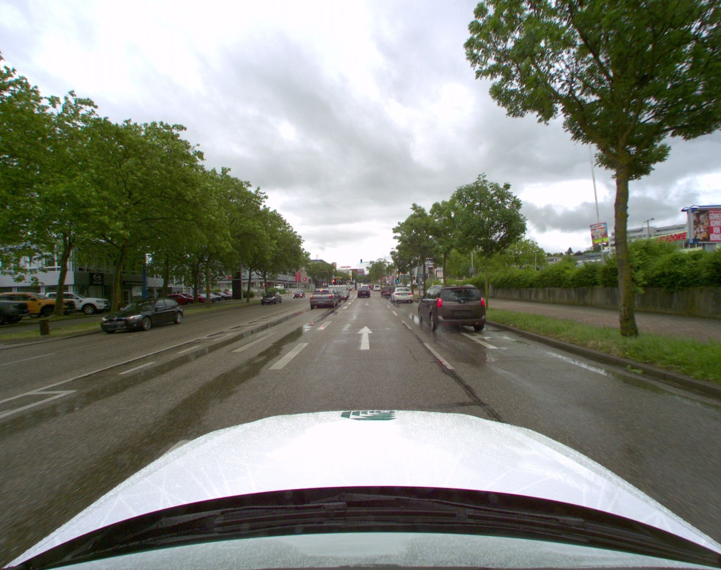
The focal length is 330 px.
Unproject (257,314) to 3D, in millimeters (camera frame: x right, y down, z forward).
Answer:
(-6740, 1883, 21680)

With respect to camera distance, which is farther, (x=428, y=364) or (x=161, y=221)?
(x=161, y=221)

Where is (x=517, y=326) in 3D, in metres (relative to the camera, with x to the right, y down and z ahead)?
(5.34, 1.38, 11.17)

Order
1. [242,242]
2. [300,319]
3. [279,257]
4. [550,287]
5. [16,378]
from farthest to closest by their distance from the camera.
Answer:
[279,257]
[242,242]
[550,287]
[300,319]
[16,378]

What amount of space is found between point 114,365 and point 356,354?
5.23 meters

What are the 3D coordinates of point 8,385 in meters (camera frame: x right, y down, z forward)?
(-6.17, 1.74, 5.84)

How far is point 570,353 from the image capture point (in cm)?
734

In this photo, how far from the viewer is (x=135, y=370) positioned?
21.3ft

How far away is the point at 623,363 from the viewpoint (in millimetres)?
6195

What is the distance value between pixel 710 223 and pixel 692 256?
71.2 feet

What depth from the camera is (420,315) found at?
14.2 meters

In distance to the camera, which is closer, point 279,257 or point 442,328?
point 442,328

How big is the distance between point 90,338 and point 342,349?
11.3 meters

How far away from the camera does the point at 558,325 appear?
9319 millimetres

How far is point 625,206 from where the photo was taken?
6988 millimetres

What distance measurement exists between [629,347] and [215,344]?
10106mm

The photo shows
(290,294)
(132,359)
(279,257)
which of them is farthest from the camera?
(290,294)

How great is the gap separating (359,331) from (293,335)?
222 cm

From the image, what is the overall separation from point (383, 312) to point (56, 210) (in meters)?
15.7

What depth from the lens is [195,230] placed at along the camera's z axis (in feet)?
74.5

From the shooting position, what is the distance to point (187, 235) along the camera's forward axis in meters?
23.0

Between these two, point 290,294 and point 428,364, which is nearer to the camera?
point 428,364

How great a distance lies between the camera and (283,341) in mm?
9559
